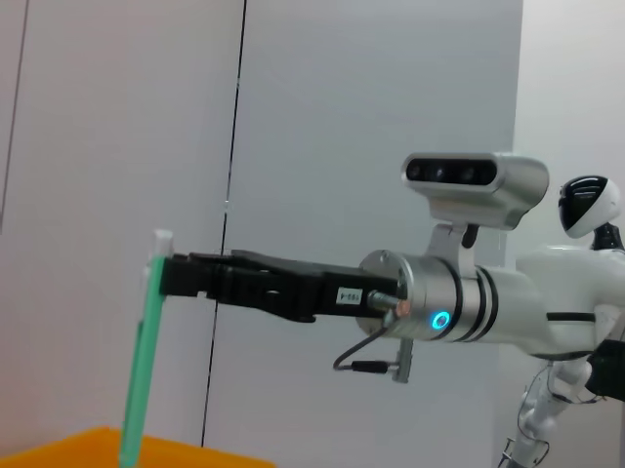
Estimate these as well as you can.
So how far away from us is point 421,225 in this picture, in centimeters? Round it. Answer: approx. 82cm
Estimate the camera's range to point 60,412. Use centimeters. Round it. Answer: approx. 59cm
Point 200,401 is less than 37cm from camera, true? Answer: no
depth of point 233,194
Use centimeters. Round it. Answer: approx. 90cm
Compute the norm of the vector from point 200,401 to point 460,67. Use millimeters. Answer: approx. 600mm
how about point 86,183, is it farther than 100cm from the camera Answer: no
